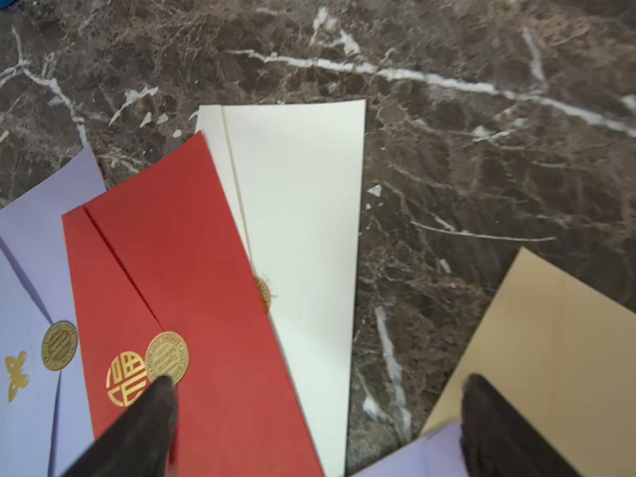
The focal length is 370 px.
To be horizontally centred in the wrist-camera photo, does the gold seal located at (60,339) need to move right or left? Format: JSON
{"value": "right"}
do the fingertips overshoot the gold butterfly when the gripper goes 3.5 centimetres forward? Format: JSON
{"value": false}
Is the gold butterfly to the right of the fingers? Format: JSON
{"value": false}
